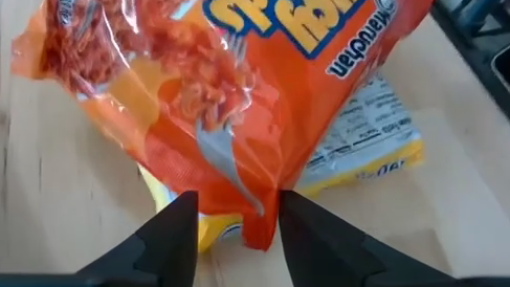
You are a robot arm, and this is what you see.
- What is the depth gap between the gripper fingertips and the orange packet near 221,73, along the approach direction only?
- 12 millimetres.
